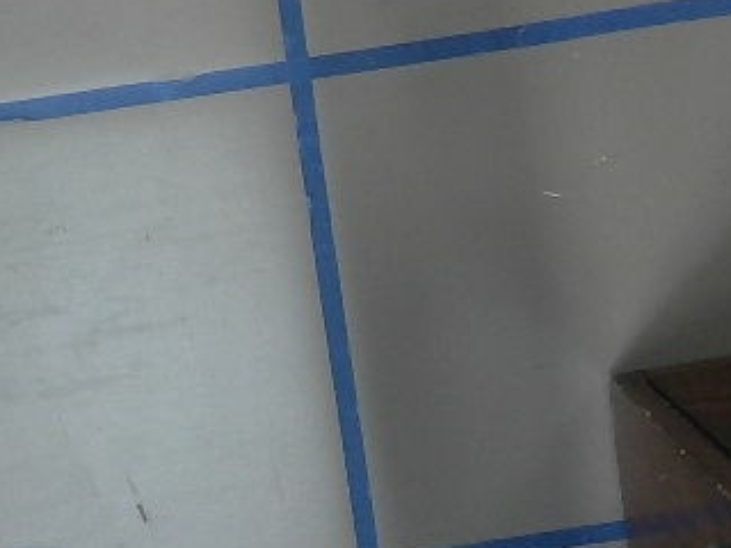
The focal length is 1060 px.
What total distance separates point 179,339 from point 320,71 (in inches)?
5.46

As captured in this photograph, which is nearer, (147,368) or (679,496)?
(679,496)

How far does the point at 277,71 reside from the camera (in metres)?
0.46

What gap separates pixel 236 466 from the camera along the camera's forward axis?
0.50 metres

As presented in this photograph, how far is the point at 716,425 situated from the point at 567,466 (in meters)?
0.10

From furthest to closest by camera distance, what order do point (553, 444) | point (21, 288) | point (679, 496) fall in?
1. point (553, 444)
2. point (21, 288)
3. point (679, 496)

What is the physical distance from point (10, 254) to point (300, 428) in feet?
0.51

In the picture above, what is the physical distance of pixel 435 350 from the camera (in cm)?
49.7

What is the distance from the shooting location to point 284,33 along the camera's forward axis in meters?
0.46

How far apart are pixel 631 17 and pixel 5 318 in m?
0.31

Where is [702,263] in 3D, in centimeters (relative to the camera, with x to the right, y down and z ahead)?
(15.4, -0.5, 49.6)

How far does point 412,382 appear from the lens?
0.50m

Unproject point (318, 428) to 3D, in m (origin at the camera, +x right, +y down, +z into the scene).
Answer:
(-0.022, 0.072, 0.501)

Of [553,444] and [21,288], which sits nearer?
[21,288]

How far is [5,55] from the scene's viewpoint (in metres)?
0.45

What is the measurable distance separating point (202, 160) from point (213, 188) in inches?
0.53

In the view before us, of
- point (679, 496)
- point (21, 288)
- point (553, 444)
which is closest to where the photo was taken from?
point (679, 496)

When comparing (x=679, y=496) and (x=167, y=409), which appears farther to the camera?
(x=167, y=409)

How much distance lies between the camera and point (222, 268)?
480mm

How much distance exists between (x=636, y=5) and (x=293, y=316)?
207 millimetres

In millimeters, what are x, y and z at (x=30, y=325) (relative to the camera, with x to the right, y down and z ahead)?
(-153, 24, 479)

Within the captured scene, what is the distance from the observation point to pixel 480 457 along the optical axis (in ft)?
1.67

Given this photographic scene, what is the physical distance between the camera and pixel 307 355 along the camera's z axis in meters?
0.49
